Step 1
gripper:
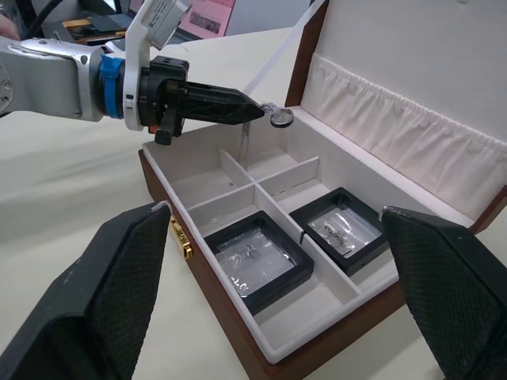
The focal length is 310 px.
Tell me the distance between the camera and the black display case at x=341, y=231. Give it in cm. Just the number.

26.7

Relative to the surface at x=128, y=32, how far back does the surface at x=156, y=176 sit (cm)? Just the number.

4.0

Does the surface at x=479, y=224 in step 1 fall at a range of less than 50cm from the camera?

Yes

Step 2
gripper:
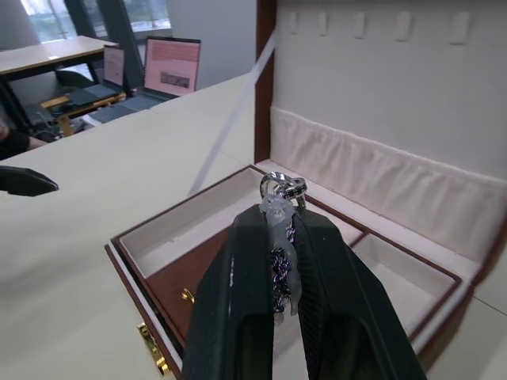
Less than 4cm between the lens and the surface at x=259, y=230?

No

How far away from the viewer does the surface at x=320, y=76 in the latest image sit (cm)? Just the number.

26.0

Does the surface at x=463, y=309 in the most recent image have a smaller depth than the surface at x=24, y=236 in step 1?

Yes

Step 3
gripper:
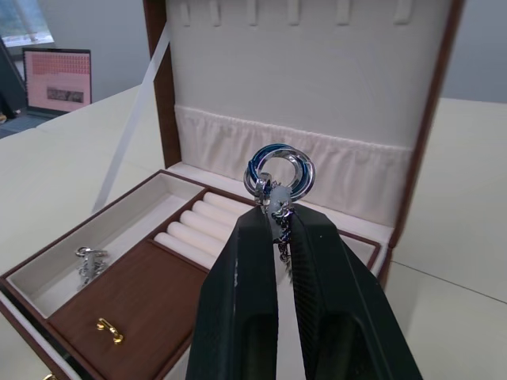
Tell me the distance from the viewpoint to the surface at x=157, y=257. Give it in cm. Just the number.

21.2

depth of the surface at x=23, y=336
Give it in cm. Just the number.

18.7

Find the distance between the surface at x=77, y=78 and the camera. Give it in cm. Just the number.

99.8

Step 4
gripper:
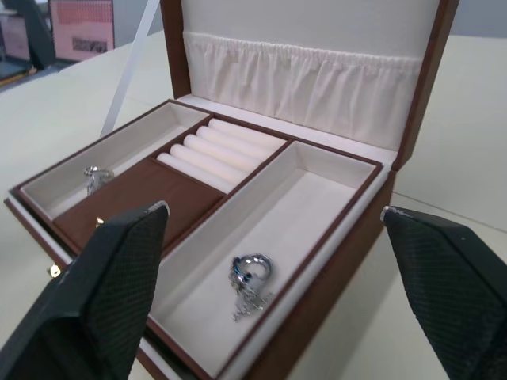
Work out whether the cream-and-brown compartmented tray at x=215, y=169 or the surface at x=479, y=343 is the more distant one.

cream-and-brown compartmented tray at x=215, y=169

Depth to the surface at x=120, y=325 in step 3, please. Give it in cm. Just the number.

17.1

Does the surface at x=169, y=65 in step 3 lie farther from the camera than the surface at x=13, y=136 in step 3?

No

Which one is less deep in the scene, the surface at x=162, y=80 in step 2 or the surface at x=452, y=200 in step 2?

surface at x=452, y=200 in step 2

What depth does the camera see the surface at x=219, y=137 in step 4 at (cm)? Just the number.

24.6

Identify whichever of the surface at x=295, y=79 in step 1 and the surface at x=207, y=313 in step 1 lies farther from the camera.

surface at x=295, y=79 in step 1

